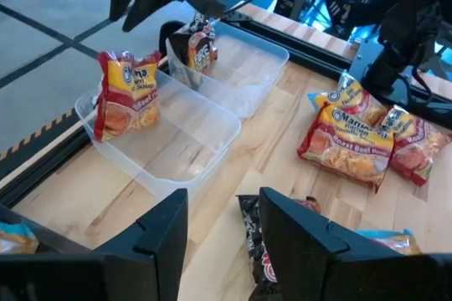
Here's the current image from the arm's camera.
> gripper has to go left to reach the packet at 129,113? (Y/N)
Y
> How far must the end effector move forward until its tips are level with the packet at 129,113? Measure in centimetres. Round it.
About 28 centimetres
